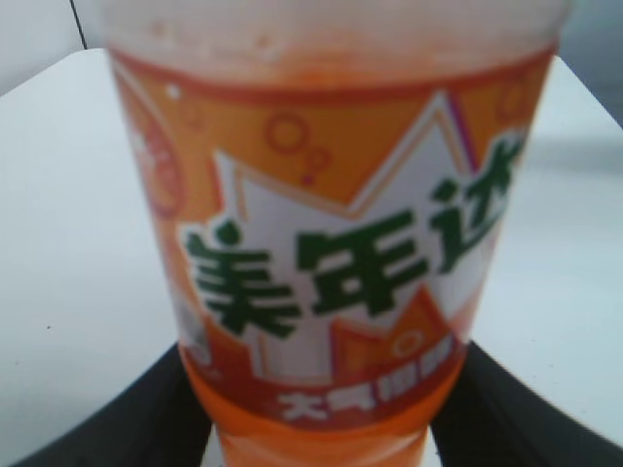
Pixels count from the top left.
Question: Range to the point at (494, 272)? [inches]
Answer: Around 10 in.

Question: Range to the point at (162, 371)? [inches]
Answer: Around 4 in.

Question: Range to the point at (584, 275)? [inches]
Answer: Around 10 in.

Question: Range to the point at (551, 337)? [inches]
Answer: Around 9 in.

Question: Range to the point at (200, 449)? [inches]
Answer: Around 4 in.

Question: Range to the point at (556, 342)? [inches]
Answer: Around 9 in.

